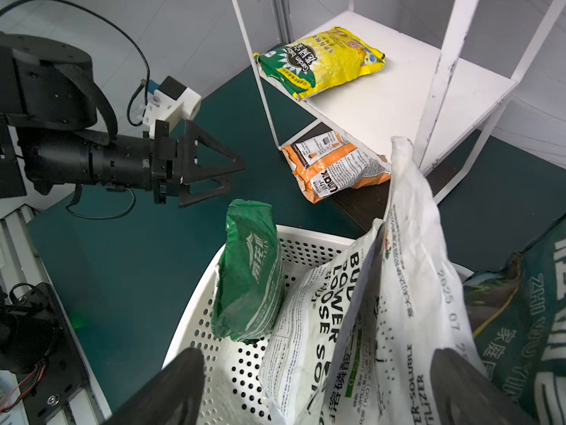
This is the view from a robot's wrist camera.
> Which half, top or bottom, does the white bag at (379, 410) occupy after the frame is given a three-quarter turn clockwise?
top
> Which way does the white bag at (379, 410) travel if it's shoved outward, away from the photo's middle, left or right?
right
